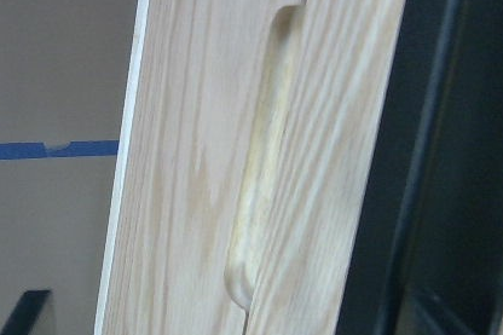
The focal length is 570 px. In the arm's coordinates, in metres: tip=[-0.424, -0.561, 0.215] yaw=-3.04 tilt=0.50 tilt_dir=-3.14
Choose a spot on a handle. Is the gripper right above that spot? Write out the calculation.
Handle: pixel (383, 195)
Going straight down, the gripper lands at: (41, 156)
Gap right in the image ≈ 0.025 m
Gap up in the image ≈ 0.037 m (measured in the arm's xy plane; from this camera angle, the point appears below the landing spot)
Image right, in the arm's axes = (cos(yaw), sin(yaw)) = (cos(-3.04), sin(-3.04)) = (-0.995, -0.101)
Image up, in the arm's axes = (-sin(yaw), cos(yaw)) = (0.101, -0.995)
Move = gap right × image right + gap up × image up = 0.025 × (-0.995, -0.101) + 0.037 × (0.101, -0.995) = (-0.021, -0.039) m
New position = tip + move = (-0.424, -0.561) + (-0.021, -0.039) = (-0.445, -0.600) m
Length of the move = √((-0.021)² + (-0.039)²) = 0.044 m
Lined up (within 0.02 m)? 0.044 ≥ 0.02, so no
